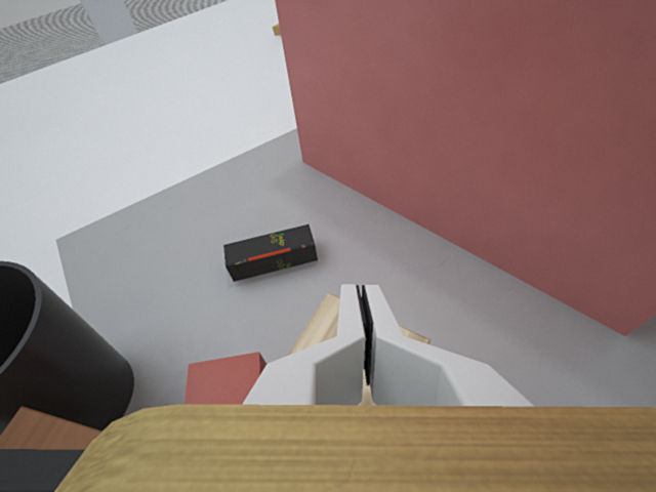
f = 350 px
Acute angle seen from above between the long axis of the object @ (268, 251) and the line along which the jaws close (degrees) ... 14
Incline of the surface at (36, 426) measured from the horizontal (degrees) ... 0
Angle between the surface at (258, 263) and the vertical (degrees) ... 1
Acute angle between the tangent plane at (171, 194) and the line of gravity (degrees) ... 90
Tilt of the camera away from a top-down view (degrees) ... 38
